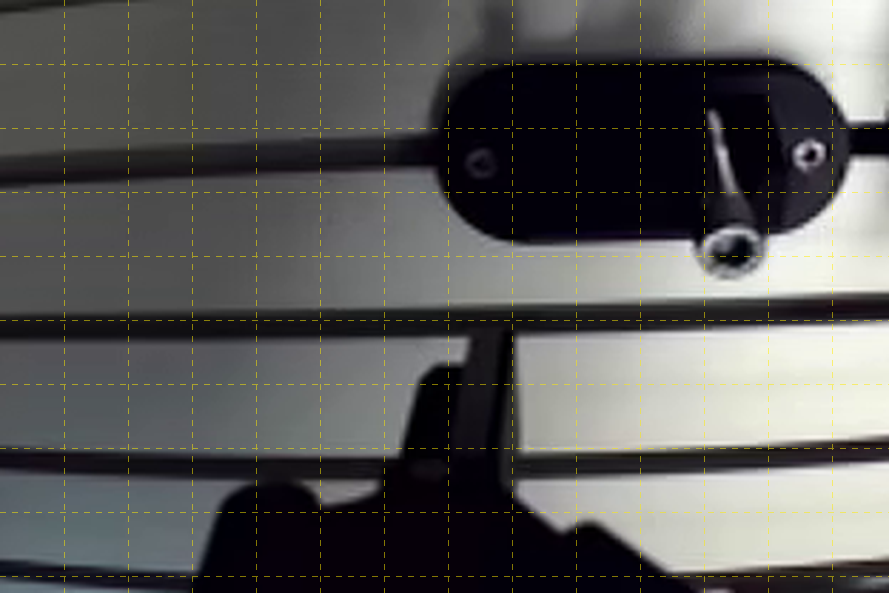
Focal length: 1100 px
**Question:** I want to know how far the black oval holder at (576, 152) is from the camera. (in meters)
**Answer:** 0.264 m.

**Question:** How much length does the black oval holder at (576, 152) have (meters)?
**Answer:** 0.104 m.

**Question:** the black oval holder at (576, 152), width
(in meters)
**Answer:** 0.045 m.

